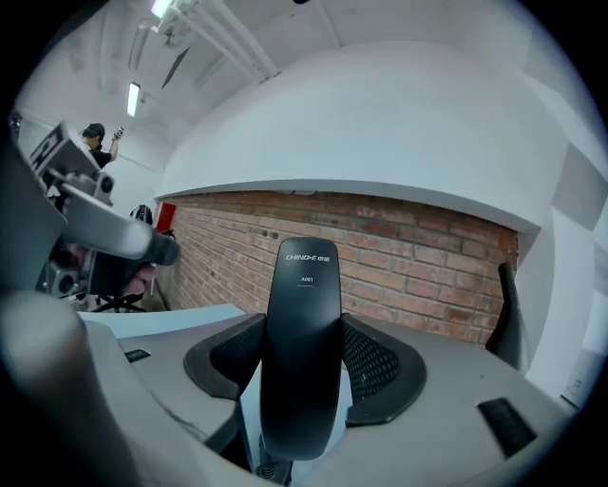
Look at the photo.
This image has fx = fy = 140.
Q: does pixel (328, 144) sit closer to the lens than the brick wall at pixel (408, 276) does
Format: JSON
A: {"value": false}
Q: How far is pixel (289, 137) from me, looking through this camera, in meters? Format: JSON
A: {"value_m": 0.602}
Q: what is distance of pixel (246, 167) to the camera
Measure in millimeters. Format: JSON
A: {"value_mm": 704}
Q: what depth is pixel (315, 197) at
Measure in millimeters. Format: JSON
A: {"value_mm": 639}
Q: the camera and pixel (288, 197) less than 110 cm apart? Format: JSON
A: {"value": true}
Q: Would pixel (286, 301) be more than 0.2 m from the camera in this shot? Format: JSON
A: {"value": false}
